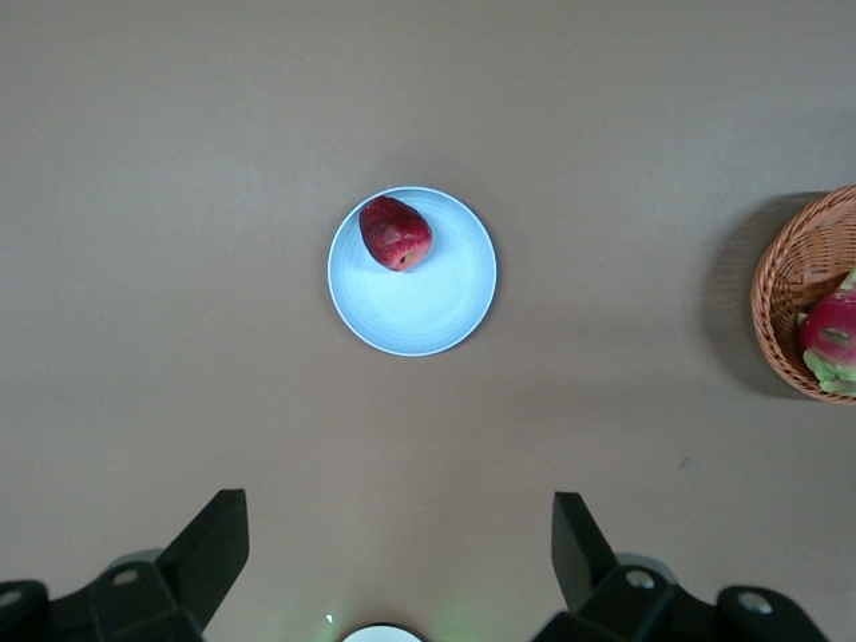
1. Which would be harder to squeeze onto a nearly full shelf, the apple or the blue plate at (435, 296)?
the blue plate
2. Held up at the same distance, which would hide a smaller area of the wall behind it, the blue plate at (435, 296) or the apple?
the apple
